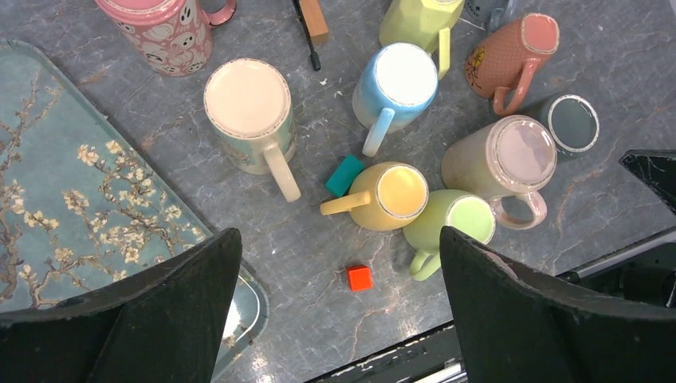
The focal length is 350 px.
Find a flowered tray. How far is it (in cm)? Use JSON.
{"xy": [97, 221], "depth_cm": 38.7}
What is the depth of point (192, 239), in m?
0.403
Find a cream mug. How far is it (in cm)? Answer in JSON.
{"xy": [247, 95], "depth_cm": 29.7}
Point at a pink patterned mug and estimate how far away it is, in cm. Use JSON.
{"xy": [165, 25], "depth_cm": 32.7}
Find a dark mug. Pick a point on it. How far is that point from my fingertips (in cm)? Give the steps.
Where the fingertips would meet: at (338, 235), depth ≈ 14.9 cm
Dark mug: at (564, 112), depth ≈ 40.8 cm
Ahead = object depth - fingertip depth = 40.8 - 14.9 = 25.9 cm
Right of the fingertips ≈ 26.6 cm
Down from the fingertips ≈ -11.5 cm
Straight-line distance = sqrt(ahead^2 + right^2 + down^2) = sqrt(25.9^2 + 26.6^2 + (-11.5)^2) = 38.9 cm
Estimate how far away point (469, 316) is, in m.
0.115
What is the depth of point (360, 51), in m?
0.465
